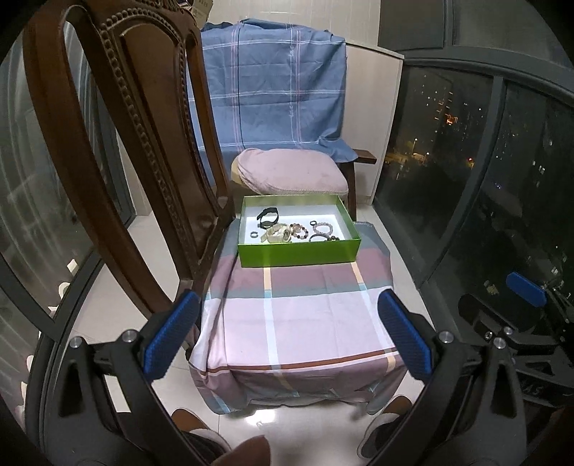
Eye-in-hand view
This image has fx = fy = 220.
more distant of the spot at (160,194) / the spot at (192,275)	The spot at (192,275)
more distant of the spot at (217,286) / the spot at (466,144)	The spot at (466,144)
more distant of the spot at (140,102) / the spot at (429,318)	The spot at (429,318)
camera depth of the spot at (267,267)	50 centimetres
the spot at (267,267) → the spot at (466,144) length	93 centimetres
the spot at (140,102) to the spot at (192,275) dist	28 centimetres
